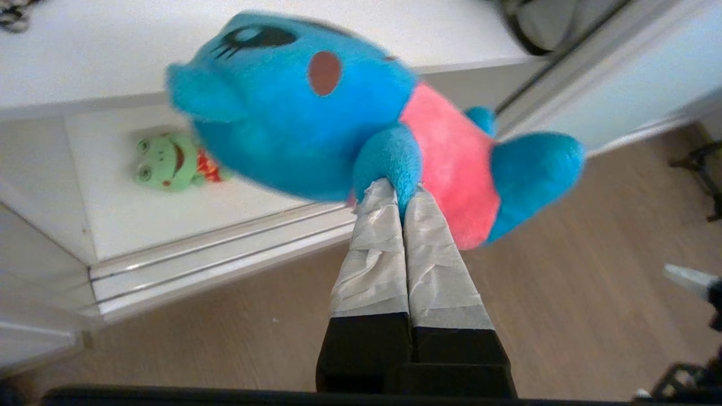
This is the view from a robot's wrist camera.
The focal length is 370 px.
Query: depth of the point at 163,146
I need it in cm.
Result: 70.7 cm
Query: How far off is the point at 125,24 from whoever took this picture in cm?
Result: 34.8 cm
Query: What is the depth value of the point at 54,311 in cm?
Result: 49.1 cm
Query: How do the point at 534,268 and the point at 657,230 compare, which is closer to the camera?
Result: the point at 534,268
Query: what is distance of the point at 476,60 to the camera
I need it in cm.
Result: 53.4 cm
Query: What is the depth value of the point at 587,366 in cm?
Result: 106.5 cm
